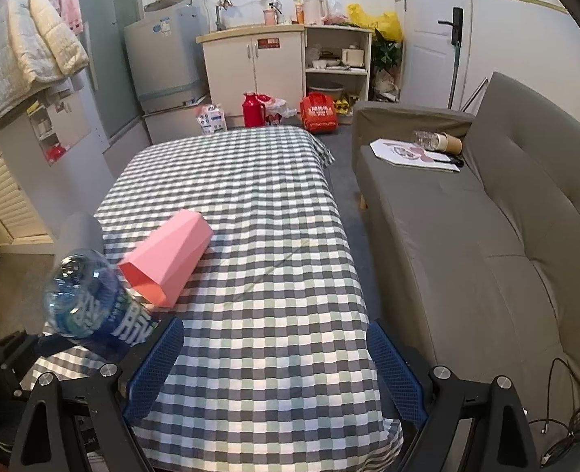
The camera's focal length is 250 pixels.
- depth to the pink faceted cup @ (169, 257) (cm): 21.1
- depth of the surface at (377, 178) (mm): 760
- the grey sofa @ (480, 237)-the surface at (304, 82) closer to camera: grey sofa @ (480, 237)
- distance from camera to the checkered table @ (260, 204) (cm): 33.4
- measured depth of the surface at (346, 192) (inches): 48.2
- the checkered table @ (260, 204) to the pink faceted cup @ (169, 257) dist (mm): 155
